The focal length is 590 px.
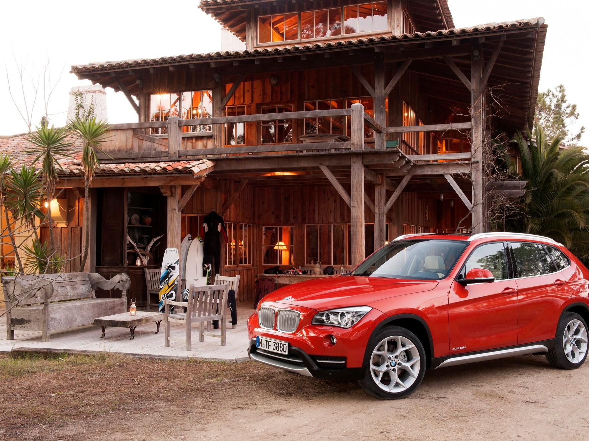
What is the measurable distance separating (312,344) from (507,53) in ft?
32.0

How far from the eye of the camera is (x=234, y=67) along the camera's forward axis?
1406cm

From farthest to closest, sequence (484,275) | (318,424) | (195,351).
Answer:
(195,351) > (484,275) > (318,424)

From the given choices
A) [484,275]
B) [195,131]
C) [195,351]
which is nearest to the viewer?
[484,275]

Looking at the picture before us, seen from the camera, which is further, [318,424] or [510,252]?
[510,252]

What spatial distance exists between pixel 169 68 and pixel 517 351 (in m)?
10.3

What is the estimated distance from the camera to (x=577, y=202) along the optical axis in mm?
16990

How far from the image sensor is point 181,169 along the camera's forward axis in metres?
11.3

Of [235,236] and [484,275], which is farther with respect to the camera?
[235,236]

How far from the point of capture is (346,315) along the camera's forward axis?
539 centimetres

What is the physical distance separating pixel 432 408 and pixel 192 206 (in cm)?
957

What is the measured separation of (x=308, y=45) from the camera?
12.6m

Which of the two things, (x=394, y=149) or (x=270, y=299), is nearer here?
(x=270, y=299)

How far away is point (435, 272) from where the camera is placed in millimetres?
6184

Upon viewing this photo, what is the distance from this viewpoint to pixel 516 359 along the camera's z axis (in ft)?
25.2

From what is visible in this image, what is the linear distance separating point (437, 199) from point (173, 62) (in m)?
11.6

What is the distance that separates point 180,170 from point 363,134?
3.52 meters

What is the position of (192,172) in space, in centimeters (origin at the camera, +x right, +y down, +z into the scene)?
(-191, -91, 1119)

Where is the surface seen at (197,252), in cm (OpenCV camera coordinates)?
(-205, 68, 1263)

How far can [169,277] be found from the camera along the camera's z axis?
36.9 feet

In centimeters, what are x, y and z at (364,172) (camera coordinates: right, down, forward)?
(137, -95, 1166)

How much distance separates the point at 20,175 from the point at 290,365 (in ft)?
27.3

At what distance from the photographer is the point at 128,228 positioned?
13448 millimetres
